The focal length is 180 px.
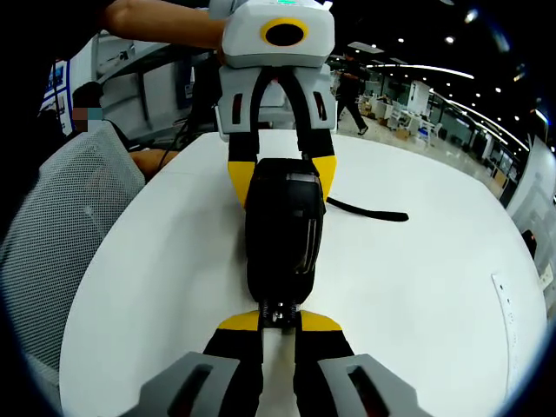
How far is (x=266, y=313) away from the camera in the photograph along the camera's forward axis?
109 mm

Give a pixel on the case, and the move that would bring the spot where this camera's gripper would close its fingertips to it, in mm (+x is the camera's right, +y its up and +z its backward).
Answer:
(284,228), offset (-2, 58, 33)

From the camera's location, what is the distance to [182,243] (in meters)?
0.174

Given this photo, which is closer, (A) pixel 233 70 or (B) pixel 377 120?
(A) pixel 233 70

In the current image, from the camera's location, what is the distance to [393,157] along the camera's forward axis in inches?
14.53

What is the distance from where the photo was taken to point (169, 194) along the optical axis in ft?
0.779

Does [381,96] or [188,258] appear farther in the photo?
[381,96]

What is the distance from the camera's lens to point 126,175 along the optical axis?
0.226 metres

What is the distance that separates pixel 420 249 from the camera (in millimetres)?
172

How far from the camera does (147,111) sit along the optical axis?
4.364 ft

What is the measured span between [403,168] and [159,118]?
1875mm

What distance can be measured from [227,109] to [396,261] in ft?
0.692

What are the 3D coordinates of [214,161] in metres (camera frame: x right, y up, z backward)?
(-0.123, 0.111, -0.313)

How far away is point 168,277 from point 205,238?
58mm

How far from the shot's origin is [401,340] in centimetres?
10.3

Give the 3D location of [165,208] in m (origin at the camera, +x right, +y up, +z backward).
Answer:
(-0.155, 0.016, -0.214)

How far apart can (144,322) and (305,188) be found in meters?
0.167
